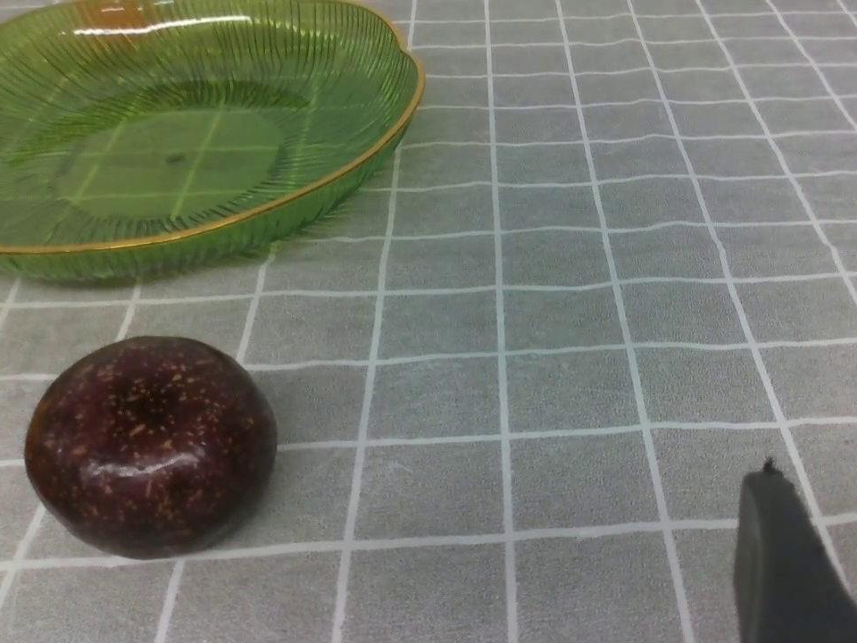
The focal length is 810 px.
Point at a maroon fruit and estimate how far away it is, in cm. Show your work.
Position in the image: (151, 442)
Endpoints: (86, 355), (217, 539)
Apparent size = sqrt((217 - 86)^2 + (539 - 355)^2) = 226 px
Actual size ≈ 6.6 cm
Distance = focal length * actual size / apparent size = 810 * 6.6 / 226 = 23.7 cm
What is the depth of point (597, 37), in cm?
52.4
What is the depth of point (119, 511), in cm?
21.9
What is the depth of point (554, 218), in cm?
38.1
